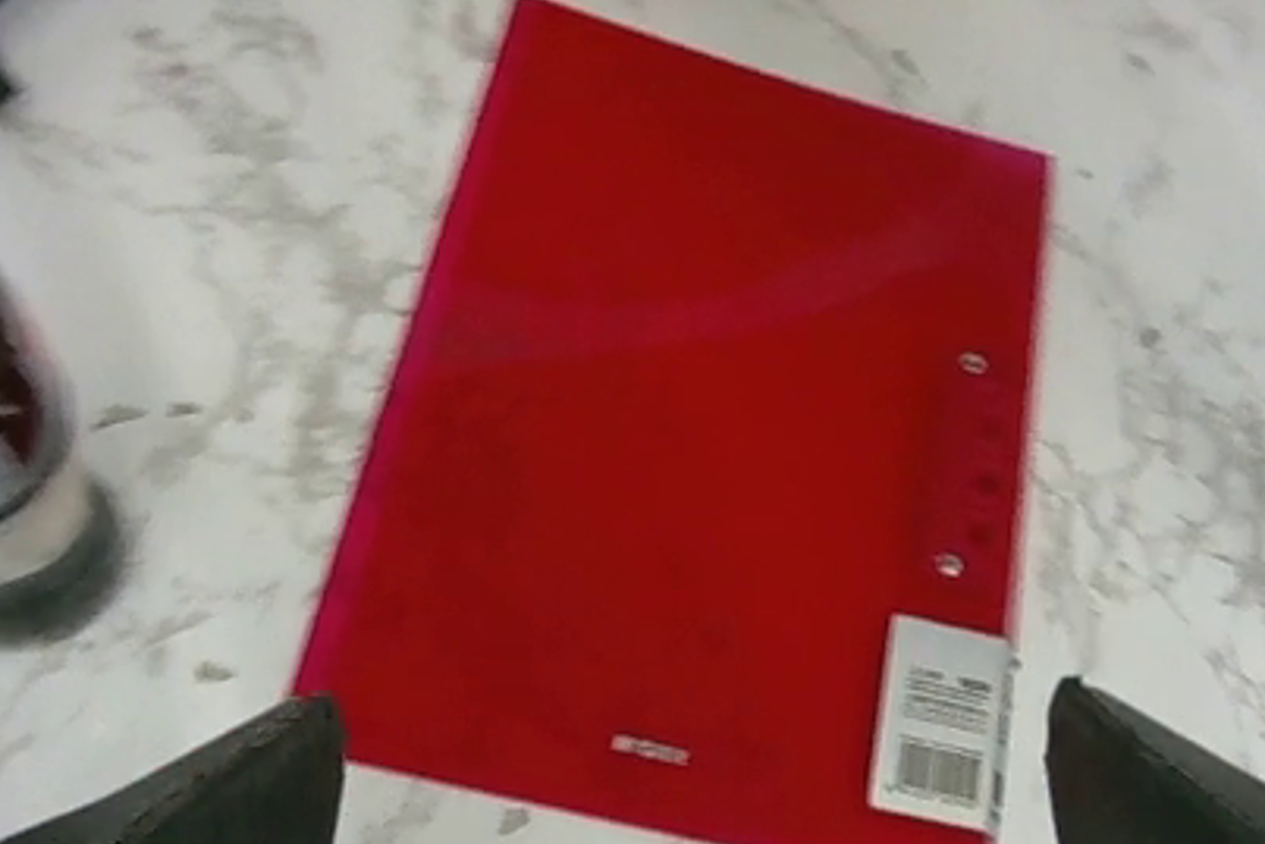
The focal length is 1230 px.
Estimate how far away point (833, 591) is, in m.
0.442
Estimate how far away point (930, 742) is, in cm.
42.8
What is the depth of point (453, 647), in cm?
40.3
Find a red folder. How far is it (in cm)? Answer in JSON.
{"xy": [701, 440], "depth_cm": 45.0}
